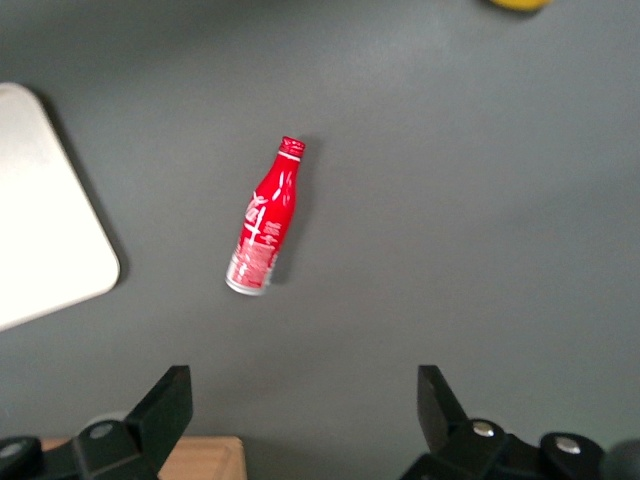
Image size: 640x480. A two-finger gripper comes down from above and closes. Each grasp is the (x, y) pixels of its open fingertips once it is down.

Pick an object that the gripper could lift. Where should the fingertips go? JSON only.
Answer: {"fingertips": [[241, 205], [298, 226]]}

